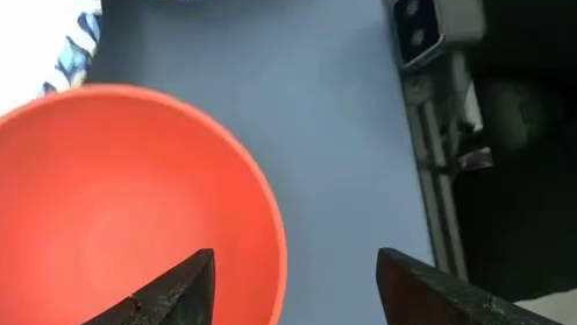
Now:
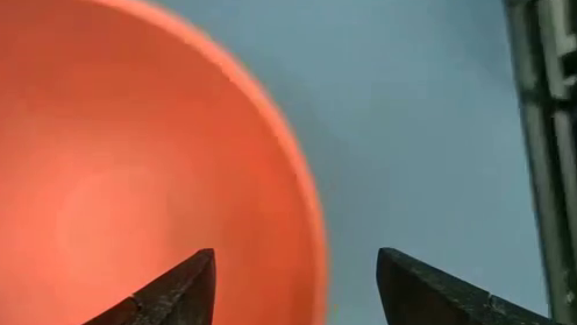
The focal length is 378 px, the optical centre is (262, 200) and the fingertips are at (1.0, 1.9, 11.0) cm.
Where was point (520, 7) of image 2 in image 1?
[414, 107]
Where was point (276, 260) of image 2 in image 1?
[253, 271]
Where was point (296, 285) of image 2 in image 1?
[264, 289]
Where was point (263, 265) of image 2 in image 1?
[243, 276]
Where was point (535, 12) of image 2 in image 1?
[423, 111]
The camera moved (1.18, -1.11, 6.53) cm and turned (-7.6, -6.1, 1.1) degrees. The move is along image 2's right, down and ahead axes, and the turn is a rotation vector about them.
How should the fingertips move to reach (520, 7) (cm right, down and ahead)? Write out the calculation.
Match in image 1: (414, 107)
Lens distortion: small
With the camera's turn undone = (414, 107) rotated by (7.6, 6.1, -1.1) degrees = (469, 41)
Parallax in x = 469 − 520 = -51 px
Pixels from centre = 469 − 262 = 207 px
Depth = (focal length × move right − pixels from centre × move ahead) / parallax = (378 × 1.18 − 207 × 6.53) / (-51) = (446.04 − 1351.71) / (-51) = -905.67 / (-51) = 17.8 cm
Right of the camera ≈ 12.4 cm
Down from the camera ≈ -9.2 cm
From the fingertips = (right, down, depth) − fingertips = (12.4, -9.2, 17.8) − (1.0, 1.9, 11.0) = (11.4, -11.1, 6.8) cm
Between the fingers? no
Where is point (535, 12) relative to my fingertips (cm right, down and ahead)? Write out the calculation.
Match in image 1: (423, 111)
Lens distortion: small
With the camera's turn undone = (423, 111) rotated by (7.6, 6.1, -1.1) degrees = (479, 46)
Parallax in x = 479 − 535 = -56 px
Pixels from centre = 479 − 262 = 217 px
Depth = (focal length × move right − pixels from centre × move ahead) / parallax = (378 × 1.18 − 217 × 6.53) / (-56) = (446.04 − 1417.01) / (-56) = -970.97 / (-56) = 17.3 cm
Right of the camera ≈ 12.7 cm
Down from the camera ≈ -8.7 cm
From the fingertips = (right, down, depth) − fingertips = (12.7, -8.7, 17.3) − (1.0, 1.9, 11.0) = (11.7, -10.6, 6.3) cm
Between the fingers? no
